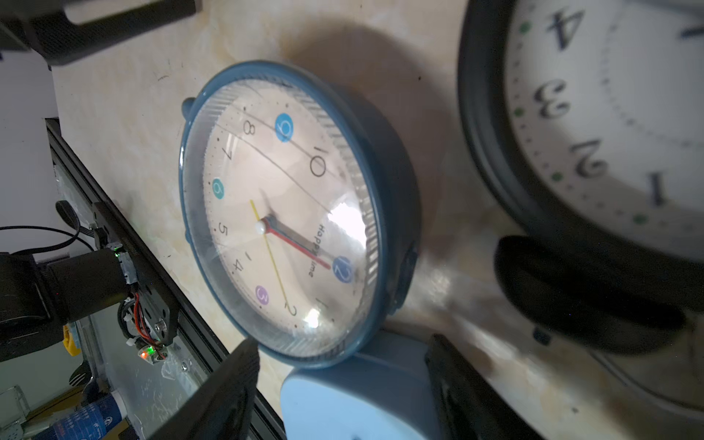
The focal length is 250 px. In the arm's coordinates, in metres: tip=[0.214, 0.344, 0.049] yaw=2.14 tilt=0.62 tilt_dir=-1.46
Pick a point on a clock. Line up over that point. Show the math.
Clock: at (580, 87)
Going straight down, the gripper lands at: (344, 352)
Offset right in the picture ~ 0.055 m
Offset up in the picture ~ 0.081 m
Picture right, in the arm's axes = (cos(yaw), sin(yaw)) = (cos(2.14), sin(2.14)) = (-0.539, 0.842)
Picture up, in the arm's axes = (-sin(yaw), cos(yaw)) = (-0.842, -0.539)
Move = offset right * picture right + offset up * picture up = 0.055 * (-0.539, 0.842) + 0.081 * (-0.842, -0.539) = (-0.098, 0.003) m
Goal = tip + move = (0.214, 0.344) + (-0.098, 0.003) = (0.116, 0.347) m
Distance to move = sqrt((-0.098)**2 + 0.003**2) = 0.098 m
Already lined up (within 0.02 m)? 0.098 >= 0.02, so no
